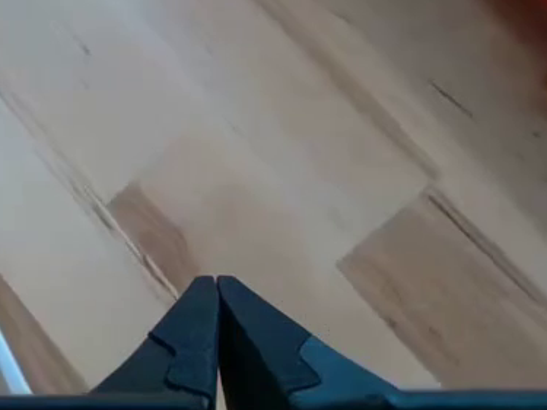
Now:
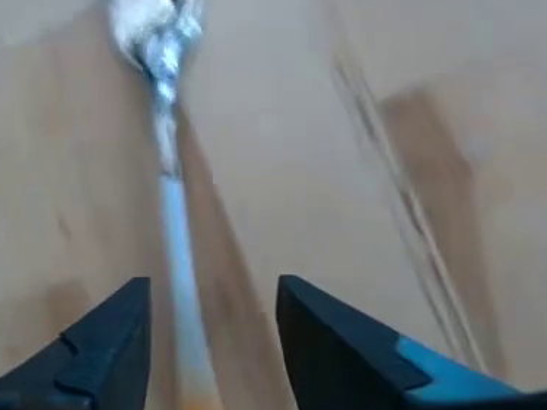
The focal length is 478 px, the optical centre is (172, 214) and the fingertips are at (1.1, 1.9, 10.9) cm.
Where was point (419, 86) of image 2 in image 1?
[131, 183]
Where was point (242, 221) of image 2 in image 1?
[43, 313]
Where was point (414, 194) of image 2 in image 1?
[150, 258]
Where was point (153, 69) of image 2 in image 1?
out of view
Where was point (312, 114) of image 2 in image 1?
[66, 224]
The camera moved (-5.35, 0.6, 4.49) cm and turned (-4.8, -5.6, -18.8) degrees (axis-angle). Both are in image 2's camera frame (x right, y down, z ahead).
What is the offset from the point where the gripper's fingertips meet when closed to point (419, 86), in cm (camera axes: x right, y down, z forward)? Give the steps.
Same point in image 1: (131, 183)
Lens distortion: small
Without the rotation = (131, 183) rotated by (4.8, 5.6, 18.8) degrees = (196, 139)
Disparity in x = 196 - 419 = -223 px
Pixels from centre = 196 - 172 = 24 px
Depth = (focal length * move right - pixels from centre * move ahead) / disparity = (478 * (-5.35) - 24 * 4.49) / (-223) = (-2557.3 - 107.76) / (-223) = -2665.06 / (-223) = 12.0 cm
Right of the camera = (x - centre x) * depth / focal length = (419 - 172) * 12.0 / 478 = 6.2 cm
Down from the camera = (y - centre y) * depth / focal length = (86 - 214) * 12.0 / 478 = -3.2 cm
From the fingertips = (right, down, depth) - fingertips = (6.2, -3.2, 12.0) - (1.1, 1.9, 10.9) = (5.1, -5.1, 1.1) cm
Would closing now pinch that exact spot? no
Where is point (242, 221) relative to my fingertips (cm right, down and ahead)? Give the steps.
Same point in image 1: (43, 313)
Lens distortion: small
Without the rotation = (43, 313) rotated by (4.8, 5.6, 18.8) degrees = (75, 233)
Disparity in x = 75 - 242 = -167 px
Pixels from centre = 75 - 172 = -97 px
Depth = (focal length * move right - pixels from centre * move ahead) / disparity = (478 * (-5.35) - (-97) * 4.49) / (-167) = (-2557.3 - (-435.53)) / (-167) = -2121.77 / (-167) = 12.7 cm
Right of the camera = (x - centre x) * depth / focal length = (242 - 172) * 12.7 / 478 = 1.9 cm
Down from the camera = (y - centre y) * depth / focal length = (221 - 214) * 12.7 / 478 = 0.2 cm
From the fingertips = (right, down, depth) - fingertips = (1.9, 0.2, 12.7) - (1.1, 1.9, 10.9) = (0.8, -1.7, 1.8) cm
Would closing now pinch that exact spot? no
